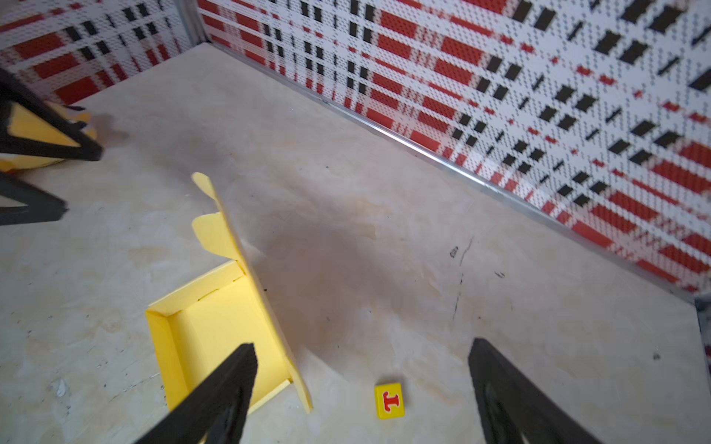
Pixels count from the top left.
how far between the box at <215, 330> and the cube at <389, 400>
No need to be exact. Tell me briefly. Looks like 22 cm.
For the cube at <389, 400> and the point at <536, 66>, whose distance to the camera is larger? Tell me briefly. The point at <536, 66> is further.
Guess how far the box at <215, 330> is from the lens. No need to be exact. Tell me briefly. 31 cm.
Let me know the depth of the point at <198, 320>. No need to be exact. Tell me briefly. That's 31 cm.
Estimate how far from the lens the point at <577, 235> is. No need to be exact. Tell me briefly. Around 47 cm.
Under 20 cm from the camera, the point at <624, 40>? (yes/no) no
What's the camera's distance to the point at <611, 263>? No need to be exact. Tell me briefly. About 43 cm from the camera.
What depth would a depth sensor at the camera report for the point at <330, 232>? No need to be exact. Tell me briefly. Somewhere near 40 cm.
